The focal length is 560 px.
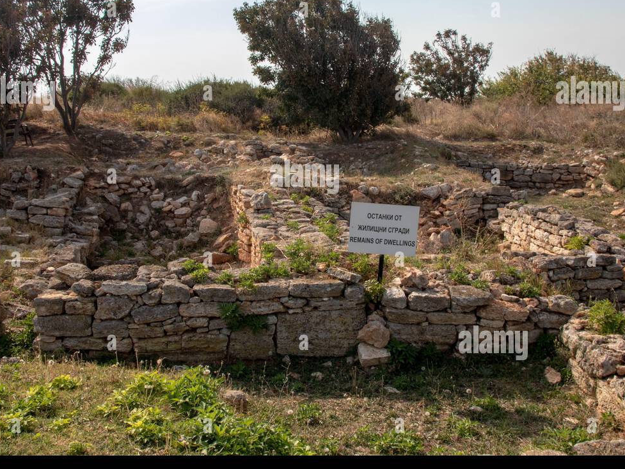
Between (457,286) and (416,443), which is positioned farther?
(457,286)

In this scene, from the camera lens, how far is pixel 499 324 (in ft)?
19.3

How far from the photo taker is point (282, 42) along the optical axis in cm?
1614

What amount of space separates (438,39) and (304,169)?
15262mm

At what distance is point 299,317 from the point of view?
228 inches

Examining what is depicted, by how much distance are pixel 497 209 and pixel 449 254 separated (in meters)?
4.24

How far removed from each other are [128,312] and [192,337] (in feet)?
2.26

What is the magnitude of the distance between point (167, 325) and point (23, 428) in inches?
75.1

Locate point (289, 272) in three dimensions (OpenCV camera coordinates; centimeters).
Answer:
(-25, 40, 608)

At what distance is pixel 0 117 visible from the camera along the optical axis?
482 inches

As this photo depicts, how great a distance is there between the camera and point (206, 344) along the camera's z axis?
226 inches

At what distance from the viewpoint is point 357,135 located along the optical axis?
16.8 metres

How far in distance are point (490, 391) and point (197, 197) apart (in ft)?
26.5

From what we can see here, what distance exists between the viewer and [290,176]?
39.4ft

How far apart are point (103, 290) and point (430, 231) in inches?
274

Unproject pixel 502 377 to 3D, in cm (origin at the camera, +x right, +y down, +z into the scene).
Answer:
(183, 138, 554)

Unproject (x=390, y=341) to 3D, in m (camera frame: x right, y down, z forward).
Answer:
(0.79, 1.08, 5.81)

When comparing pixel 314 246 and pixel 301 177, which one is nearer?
pixel 314 246

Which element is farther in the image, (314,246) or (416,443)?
(314,246)

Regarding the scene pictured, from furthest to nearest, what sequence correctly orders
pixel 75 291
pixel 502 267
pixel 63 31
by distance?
pixel 63 31 → pixel 502 267 → pixel 75 291

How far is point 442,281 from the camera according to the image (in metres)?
6.20

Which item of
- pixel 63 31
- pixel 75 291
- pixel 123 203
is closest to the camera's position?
pixel 75 291

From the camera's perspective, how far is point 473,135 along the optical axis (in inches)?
705
